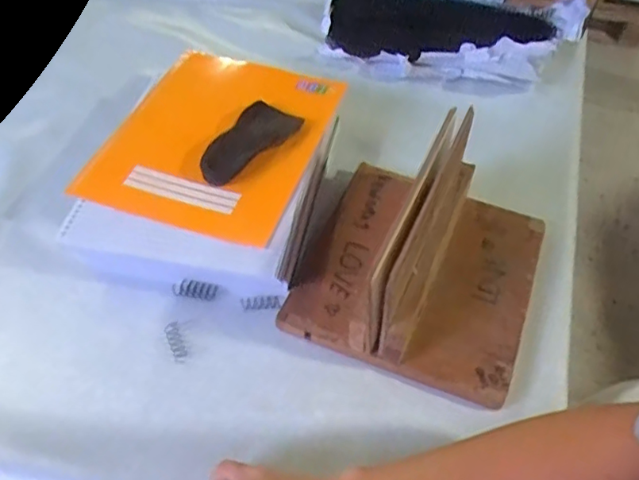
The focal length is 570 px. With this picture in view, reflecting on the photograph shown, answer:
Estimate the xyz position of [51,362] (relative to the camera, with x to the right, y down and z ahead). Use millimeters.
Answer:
(-226, 104, 478)

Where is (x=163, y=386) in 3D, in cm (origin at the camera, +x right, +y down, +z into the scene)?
(-12.9, 12.1, 46.9)

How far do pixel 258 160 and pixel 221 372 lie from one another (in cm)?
20.4

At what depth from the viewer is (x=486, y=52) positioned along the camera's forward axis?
0.678 meters

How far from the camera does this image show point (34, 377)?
1.540ft

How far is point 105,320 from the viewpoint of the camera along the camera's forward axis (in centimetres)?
50.2

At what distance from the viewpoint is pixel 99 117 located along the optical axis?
2.213ft

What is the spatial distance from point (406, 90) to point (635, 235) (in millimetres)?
1157

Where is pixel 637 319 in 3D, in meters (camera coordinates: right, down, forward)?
(0.792, 0.196, 1.409)

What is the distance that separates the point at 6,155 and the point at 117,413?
13.67 inches

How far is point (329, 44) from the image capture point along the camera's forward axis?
0.723 metres

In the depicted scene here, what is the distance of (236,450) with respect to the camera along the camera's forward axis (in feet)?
1.440

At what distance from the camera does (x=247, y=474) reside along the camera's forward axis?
378 mm

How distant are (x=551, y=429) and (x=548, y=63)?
49.3cm

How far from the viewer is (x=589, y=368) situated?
1299mm

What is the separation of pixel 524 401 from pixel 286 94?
14.95 inches

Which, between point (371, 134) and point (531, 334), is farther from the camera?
point (371, 134)

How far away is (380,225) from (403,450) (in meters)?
0.206

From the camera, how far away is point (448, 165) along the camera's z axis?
1.526 feet

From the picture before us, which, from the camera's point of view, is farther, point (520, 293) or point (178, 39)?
point (178, 39)

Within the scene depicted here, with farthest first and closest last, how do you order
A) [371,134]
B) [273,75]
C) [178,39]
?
[178,39] → [371,134] → [273,75]

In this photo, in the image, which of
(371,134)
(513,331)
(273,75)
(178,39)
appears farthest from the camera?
(178,39)

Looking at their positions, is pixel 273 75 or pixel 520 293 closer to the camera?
pixel 520 293
